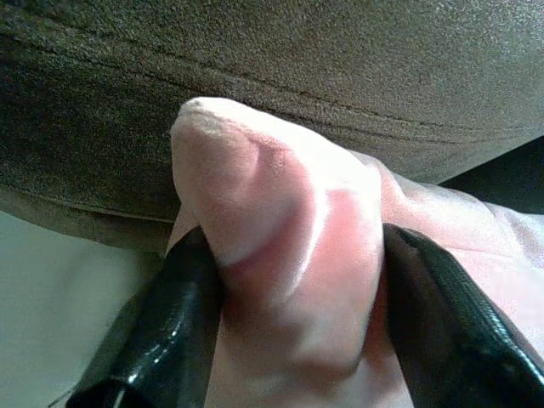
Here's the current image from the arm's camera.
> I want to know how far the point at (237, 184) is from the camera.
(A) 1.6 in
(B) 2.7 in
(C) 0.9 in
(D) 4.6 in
B
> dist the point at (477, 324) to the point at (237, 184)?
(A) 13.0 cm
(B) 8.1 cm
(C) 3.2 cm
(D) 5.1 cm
D
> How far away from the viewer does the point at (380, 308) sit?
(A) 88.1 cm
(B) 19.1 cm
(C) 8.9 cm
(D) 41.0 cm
C
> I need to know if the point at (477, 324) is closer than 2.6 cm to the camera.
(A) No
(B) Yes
A
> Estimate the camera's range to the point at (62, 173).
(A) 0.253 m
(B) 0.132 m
B
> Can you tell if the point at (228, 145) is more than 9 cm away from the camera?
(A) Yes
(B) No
B
